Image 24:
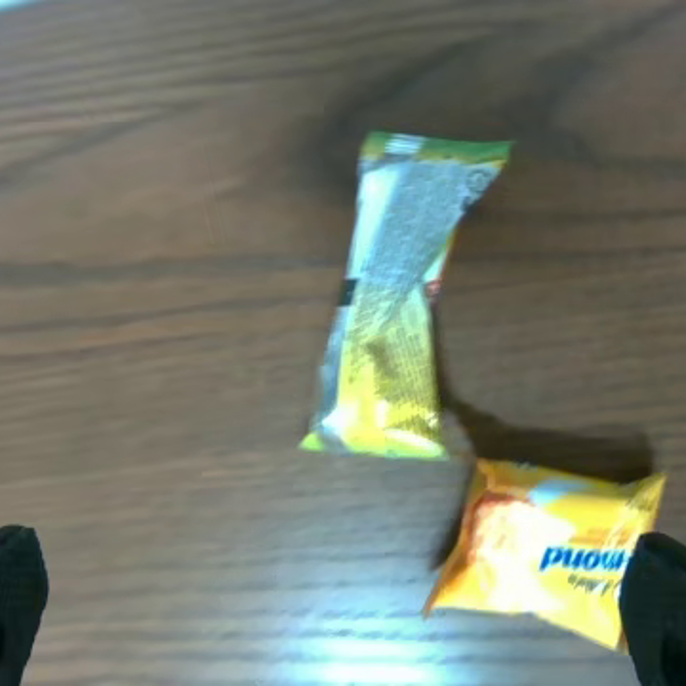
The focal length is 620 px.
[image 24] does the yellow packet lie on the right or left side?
right

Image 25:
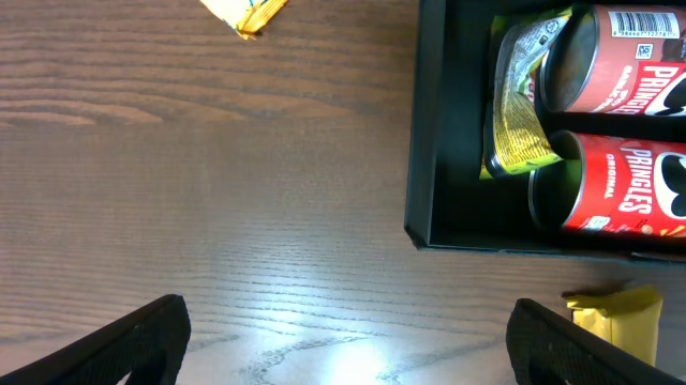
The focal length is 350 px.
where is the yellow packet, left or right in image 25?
right

